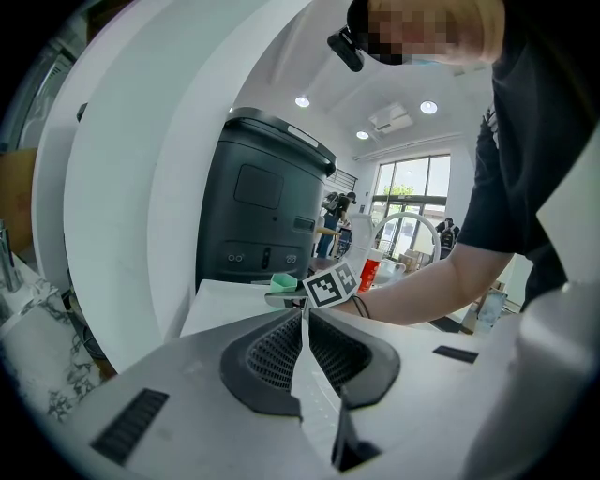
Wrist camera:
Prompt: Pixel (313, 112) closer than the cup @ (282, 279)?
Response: nope

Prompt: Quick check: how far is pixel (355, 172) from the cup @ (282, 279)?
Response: 7612 mm

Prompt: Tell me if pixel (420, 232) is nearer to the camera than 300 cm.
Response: nope

